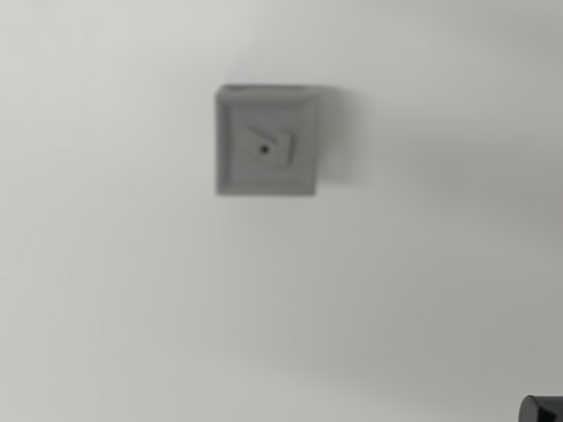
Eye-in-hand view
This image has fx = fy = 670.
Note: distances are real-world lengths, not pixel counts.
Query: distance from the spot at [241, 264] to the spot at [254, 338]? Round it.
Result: approx. 0.05 m
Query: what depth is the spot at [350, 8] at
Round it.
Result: approx. 0.39 m
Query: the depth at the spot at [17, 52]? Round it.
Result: approx. 0.39 m
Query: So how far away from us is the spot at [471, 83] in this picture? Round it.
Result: approx. 0.40 m
